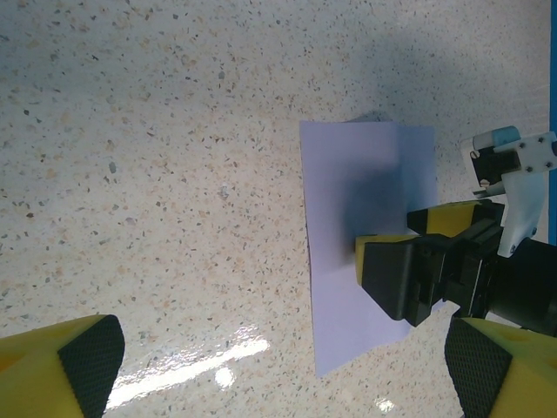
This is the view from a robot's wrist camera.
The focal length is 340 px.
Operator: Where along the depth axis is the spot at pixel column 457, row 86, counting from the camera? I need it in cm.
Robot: 38.5
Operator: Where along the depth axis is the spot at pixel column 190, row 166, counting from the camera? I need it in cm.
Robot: 19.5
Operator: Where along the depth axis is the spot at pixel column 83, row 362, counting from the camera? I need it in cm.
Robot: 7.7
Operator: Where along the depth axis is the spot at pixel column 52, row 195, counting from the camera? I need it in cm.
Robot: 15.5
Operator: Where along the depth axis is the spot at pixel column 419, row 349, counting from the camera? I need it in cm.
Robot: 34.9
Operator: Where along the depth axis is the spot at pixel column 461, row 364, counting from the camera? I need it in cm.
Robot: 8.5
